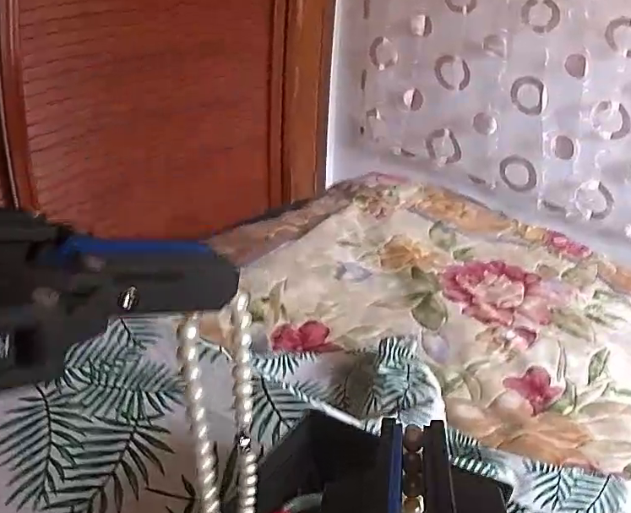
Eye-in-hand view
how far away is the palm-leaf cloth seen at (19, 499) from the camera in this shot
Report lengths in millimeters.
298 mm

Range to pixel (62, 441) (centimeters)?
35.0 cm

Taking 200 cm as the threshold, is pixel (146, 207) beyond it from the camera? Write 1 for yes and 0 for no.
0

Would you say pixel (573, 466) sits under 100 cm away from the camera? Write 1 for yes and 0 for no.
1

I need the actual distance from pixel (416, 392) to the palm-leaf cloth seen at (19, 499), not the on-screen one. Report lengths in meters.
0.528 m

